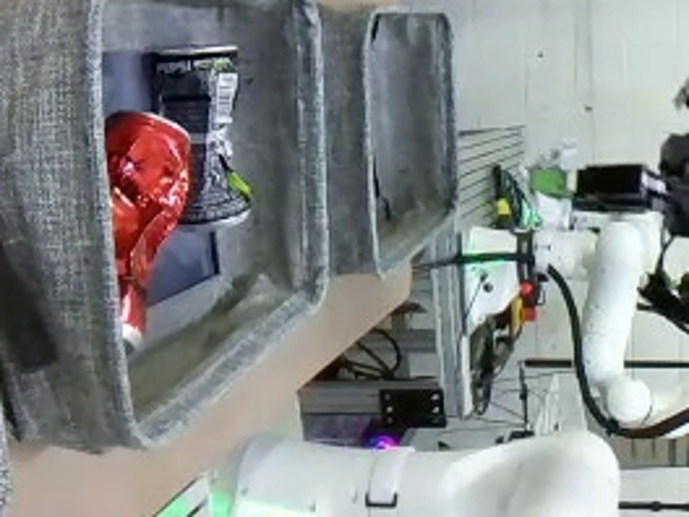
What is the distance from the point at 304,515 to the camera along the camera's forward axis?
0.947 metres

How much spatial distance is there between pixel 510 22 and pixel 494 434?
1.699m

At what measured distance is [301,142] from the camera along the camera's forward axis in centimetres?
64.7

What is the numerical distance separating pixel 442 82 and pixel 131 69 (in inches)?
19.26

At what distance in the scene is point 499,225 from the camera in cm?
204.8

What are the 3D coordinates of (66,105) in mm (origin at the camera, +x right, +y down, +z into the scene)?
(-115, -63, 377)

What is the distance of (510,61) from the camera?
10.712ft

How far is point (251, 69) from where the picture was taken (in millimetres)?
646

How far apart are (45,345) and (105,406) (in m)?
0.042

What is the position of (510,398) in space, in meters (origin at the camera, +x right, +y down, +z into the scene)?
(0.397, 0.337, 2.239)

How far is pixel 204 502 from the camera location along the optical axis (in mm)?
921

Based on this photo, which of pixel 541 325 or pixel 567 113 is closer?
pixel 541 325

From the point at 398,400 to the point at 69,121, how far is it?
1740mm

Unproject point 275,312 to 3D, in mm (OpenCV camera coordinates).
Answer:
(-46, 35, 621)

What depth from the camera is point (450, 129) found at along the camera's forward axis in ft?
3.256

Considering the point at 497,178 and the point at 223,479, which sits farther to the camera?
the point at 497,178

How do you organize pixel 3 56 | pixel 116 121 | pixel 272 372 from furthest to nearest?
pixel 272 372 > pixel 116 121 > pixel 3 56

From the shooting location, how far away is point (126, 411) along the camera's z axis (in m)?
0.409

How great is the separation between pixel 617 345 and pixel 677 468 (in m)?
1.620

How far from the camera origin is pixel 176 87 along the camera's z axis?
57.3 cm

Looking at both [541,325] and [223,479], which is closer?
[223,479]

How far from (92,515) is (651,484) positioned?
3.116 m

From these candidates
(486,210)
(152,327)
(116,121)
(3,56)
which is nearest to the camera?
(3,56)
